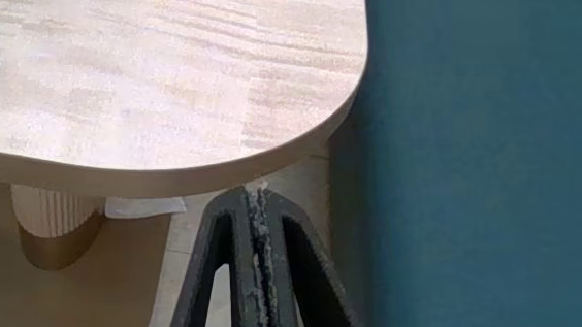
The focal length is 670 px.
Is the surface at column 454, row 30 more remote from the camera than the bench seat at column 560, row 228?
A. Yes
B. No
A. Yes
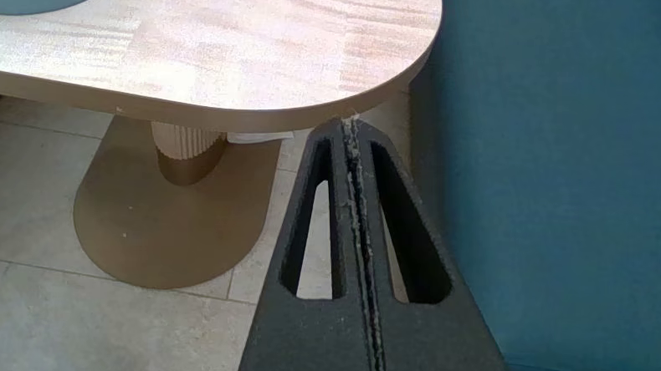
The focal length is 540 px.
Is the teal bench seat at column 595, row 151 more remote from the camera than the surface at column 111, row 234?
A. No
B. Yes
A. No
